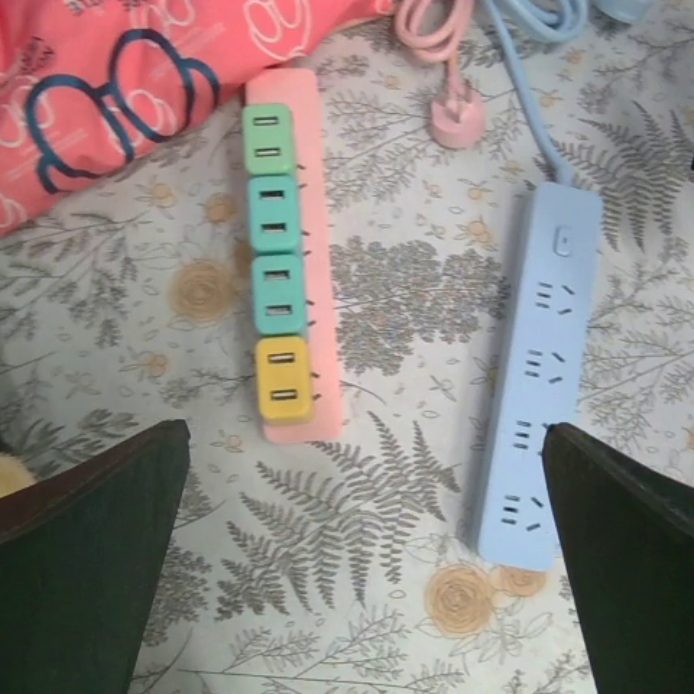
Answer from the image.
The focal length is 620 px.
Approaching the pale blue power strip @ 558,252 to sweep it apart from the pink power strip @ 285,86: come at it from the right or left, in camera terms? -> Left
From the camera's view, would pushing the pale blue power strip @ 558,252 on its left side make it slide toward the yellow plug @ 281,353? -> No
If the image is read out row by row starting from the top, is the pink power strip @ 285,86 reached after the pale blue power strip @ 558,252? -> No
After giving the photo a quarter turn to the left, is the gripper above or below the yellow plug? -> Above
